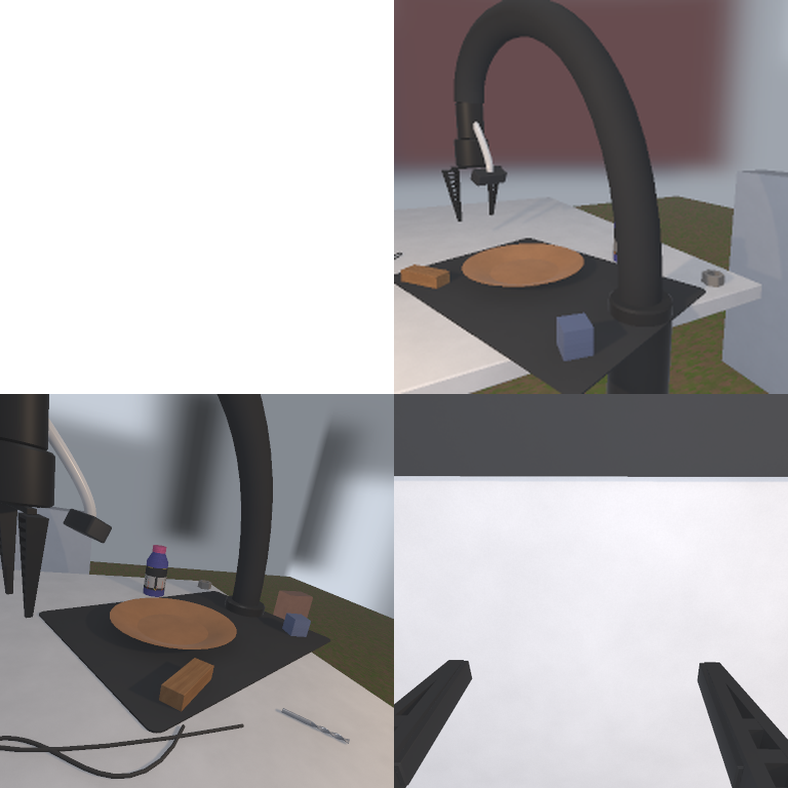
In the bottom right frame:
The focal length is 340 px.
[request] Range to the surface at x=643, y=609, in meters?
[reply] About 0.16 meters.
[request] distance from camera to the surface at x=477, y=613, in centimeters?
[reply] About 17 centimeters.
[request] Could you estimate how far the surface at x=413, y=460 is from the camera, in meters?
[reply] About 0.14 meters.
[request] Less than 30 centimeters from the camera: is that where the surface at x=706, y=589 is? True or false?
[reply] True.
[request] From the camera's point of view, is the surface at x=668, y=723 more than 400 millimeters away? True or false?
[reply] False.
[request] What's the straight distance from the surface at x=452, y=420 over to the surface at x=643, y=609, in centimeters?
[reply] About 11 centimeters.
